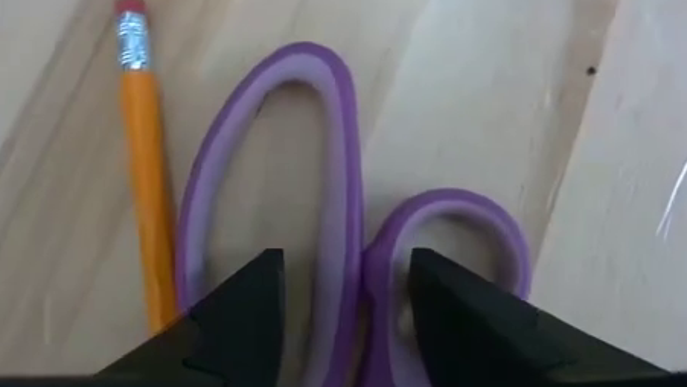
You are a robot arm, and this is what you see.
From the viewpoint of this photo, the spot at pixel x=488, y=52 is 4.4 inches away.
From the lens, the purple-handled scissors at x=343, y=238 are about 3.6 inches away.
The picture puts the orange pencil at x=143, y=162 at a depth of 3.6 inches.
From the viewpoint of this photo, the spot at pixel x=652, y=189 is 4.4 inches away.
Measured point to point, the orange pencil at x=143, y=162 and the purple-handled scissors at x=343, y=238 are 1.6 inches apart.
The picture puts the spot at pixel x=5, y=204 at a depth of 3.9 inches.
